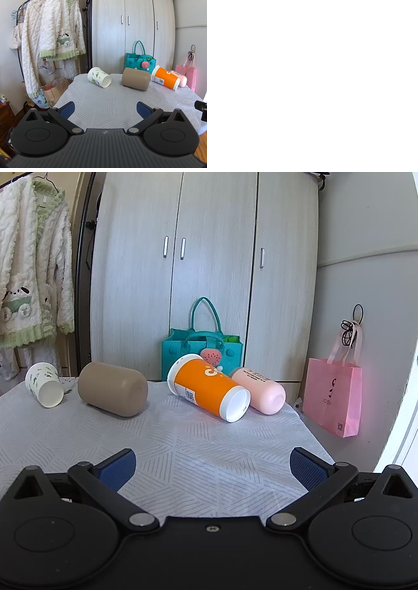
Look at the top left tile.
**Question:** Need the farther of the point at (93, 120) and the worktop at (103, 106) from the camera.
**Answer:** The worktop at (103, 106).

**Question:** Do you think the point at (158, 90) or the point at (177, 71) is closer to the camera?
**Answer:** The point at (158, 90).

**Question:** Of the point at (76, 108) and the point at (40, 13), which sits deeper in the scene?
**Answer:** The point at (40, 13).

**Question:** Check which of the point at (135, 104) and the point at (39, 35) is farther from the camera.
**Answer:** The point at (39, 35).

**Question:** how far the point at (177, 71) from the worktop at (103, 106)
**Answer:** Around 40.0 in.

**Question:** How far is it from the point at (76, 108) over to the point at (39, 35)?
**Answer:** Around 29.3 in.

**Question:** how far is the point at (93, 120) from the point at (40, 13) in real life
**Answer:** Around 34.9 in.

